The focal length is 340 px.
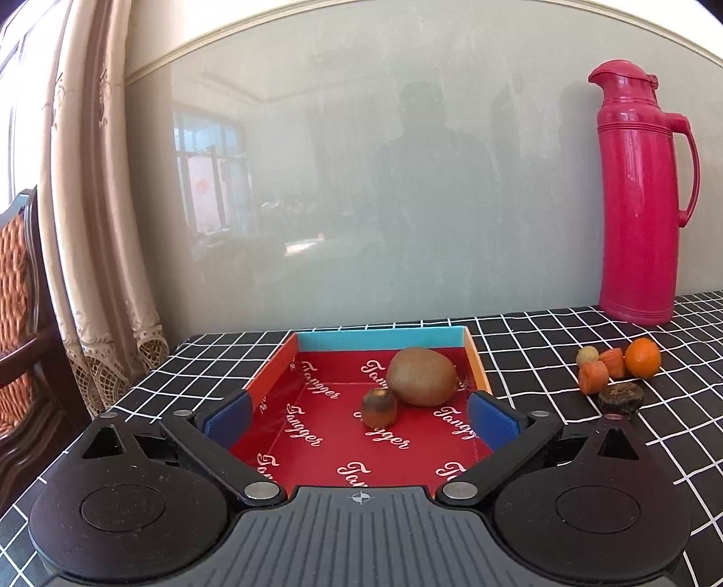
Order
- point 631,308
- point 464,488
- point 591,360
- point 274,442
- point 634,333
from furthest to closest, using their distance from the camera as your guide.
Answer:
point 631,308, point 634,333, point 591,360, point 274,442, point 464,488

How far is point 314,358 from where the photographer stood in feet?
1.12

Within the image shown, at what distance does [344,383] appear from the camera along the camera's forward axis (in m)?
0.34

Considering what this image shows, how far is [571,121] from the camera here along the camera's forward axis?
1.294 ft

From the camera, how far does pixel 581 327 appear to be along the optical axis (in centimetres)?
38.9

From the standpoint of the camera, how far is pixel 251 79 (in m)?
0.44

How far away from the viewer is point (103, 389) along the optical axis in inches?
18.34

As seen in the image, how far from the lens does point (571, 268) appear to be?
470 mm

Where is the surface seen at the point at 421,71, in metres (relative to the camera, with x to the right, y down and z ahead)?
(0.091, -0.364, 0.410)

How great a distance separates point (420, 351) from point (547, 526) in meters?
0.25

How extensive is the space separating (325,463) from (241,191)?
17.68 inches

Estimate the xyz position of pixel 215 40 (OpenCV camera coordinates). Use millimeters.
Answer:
(-264, -490, 418)

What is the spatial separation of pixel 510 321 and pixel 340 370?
0.847 ft

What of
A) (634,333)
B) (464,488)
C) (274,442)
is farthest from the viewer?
(634,333)

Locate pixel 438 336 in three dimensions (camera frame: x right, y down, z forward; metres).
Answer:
(0.072, 0.023, 0.311)

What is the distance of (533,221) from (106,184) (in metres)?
0.72

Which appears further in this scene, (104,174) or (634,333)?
(104,174)

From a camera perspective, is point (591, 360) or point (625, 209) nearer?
point (591, 360)

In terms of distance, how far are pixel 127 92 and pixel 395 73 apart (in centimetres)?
55.2

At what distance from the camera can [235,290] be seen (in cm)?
56.4

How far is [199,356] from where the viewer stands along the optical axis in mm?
449

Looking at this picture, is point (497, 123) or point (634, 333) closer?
point (634, 333)

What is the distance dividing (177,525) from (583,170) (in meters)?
0.60
